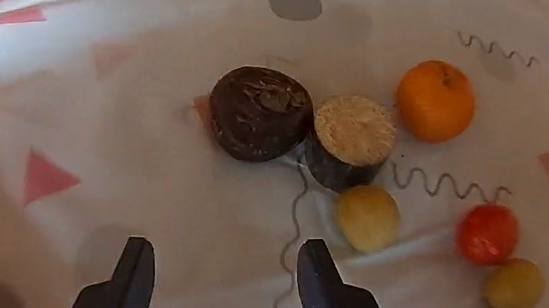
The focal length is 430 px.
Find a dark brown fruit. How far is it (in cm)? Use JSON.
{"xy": [260, 112], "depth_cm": 17.4}
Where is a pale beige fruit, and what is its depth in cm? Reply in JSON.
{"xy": [365, 209], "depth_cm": 15.5}
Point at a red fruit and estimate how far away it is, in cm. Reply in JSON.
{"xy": [489, 228], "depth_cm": 15.0}
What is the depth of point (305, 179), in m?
0.18
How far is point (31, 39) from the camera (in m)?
0.20
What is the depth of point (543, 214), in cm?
17.6
